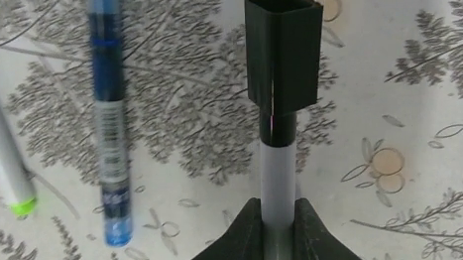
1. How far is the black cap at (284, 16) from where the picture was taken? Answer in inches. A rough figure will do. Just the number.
3
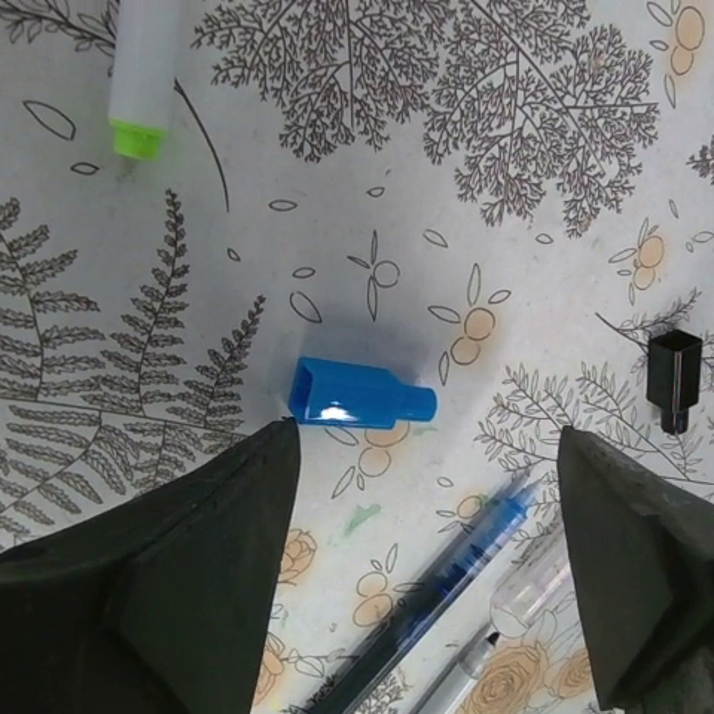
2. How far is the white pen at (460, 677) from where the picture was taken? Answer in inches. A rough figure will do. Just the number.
8
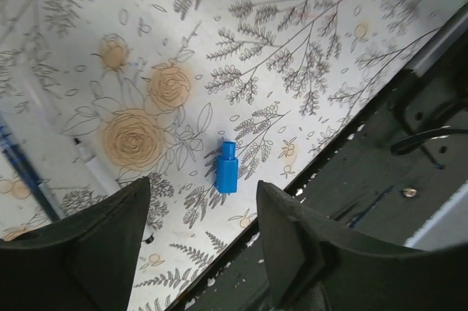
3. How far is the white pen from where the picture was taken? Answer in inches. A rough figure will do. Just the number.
7
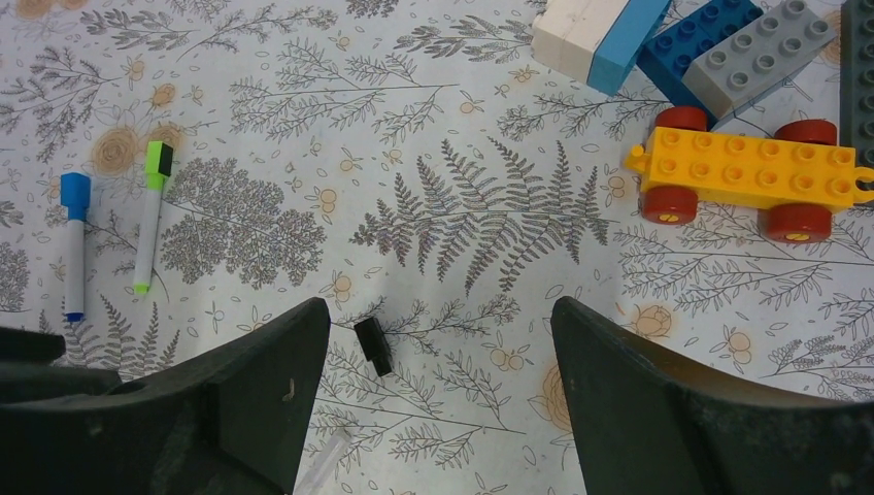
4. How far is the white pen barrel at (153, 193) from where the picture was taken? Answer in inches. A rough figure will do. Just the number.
12
